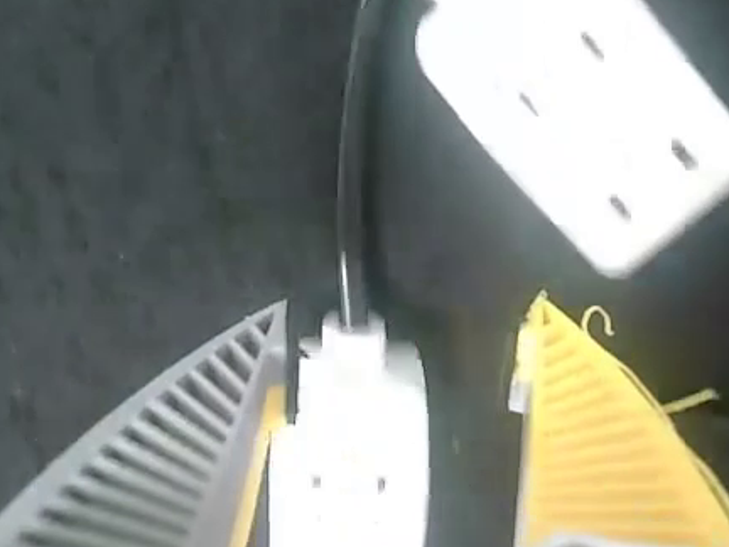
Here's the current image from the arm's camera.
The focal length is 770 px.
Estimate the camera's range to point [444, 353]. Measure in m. 0.149 metres
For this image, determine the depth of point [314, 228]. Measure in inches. 5.4 inches
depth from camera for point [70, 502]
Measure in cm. 8.6 centimetres
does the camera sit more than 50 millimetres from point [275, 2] Yes
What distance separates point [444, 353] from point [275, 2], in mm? 72 millimetres
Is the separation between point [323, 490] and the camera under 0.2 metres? Yes
